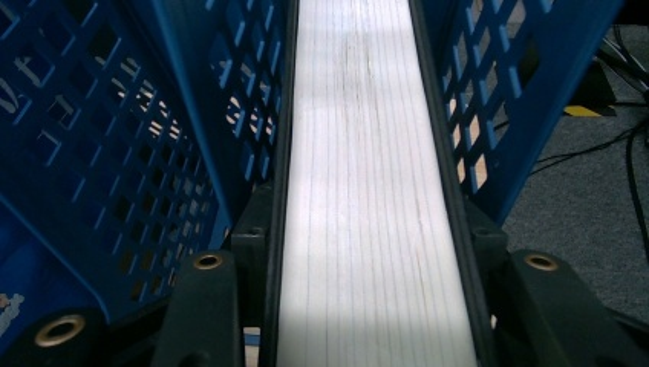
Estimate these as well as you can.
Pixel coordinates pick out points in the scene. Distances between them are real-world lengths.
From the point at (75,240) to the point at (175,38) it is 0.123 m.
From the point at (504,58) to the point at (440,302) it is 0.073 m.
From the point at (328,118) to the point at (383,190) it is 0.024 m.
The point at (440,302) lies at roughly 0.067 m from the camera.
